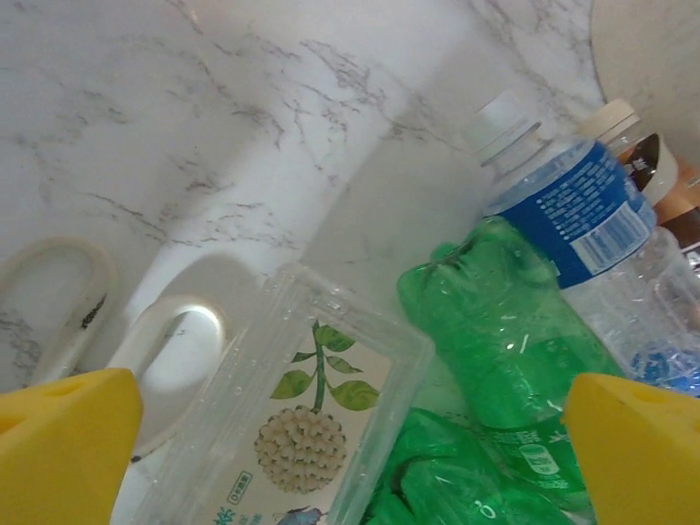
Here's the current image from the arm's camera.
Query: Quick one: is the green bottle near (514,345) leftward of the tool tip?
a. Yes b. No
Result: b
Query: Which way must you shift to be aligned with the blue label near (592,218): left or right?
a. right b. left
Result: a
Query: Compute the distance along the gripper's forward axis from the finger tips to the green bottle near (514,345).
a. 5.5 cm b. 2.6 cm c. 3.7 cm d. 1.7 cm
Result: a
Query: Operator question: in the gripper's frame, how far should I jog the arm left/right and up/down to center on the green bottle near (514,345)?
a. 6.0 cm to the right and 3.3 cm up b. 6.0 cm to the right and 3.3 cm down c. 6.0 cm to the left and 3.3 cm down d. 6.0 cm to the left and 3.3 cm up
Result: b
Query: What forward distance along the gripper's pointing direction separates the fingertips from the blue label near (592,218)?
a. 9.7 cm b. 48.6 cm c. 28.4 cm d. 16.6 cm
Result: a
